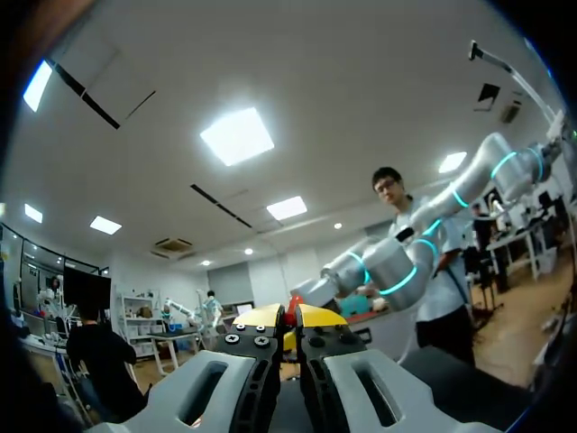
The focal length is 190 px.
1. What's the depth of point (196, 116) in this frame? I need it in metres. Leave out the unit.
1.365
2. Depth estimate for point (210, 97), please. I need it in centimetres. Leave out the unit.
124.1
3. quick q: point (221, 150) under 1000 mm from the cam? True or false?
False
